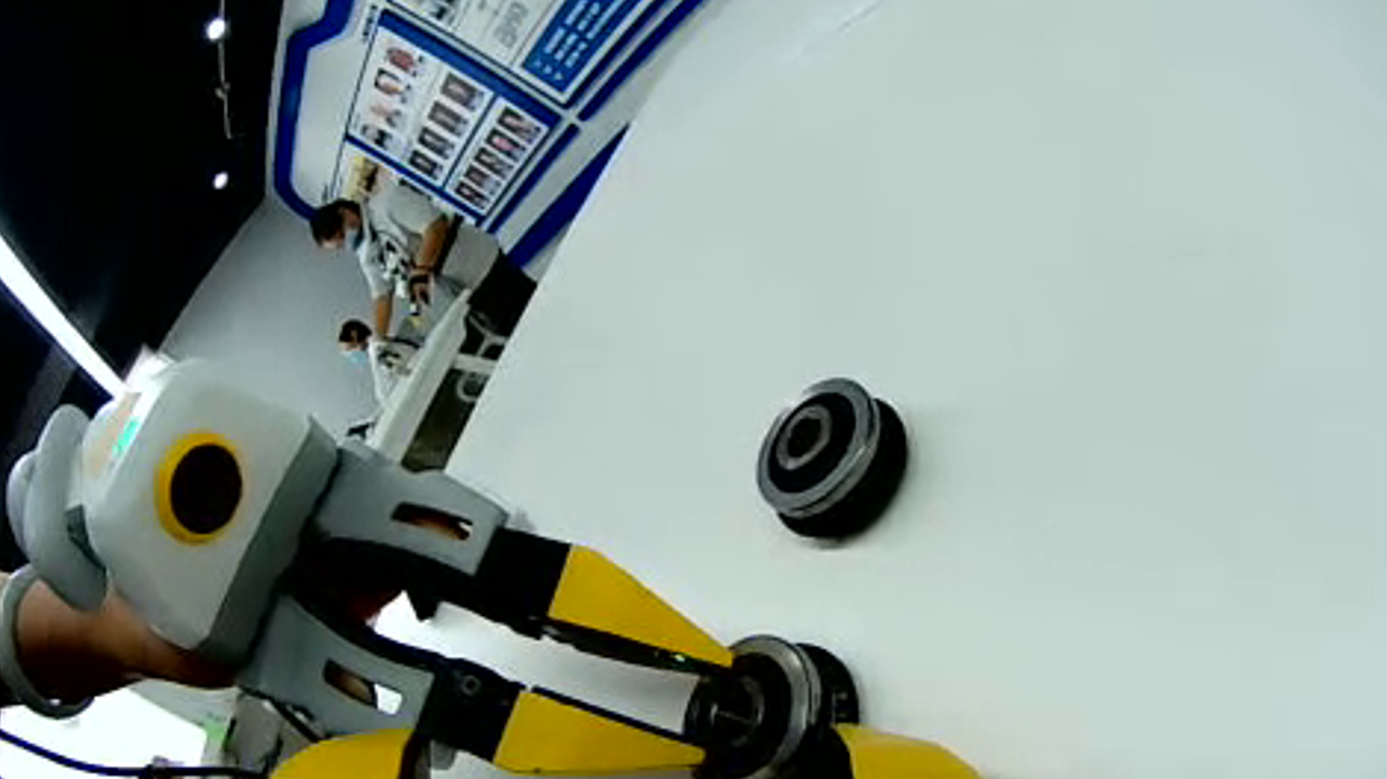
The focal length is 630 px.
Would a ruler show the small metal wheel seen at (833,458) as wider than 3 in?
No
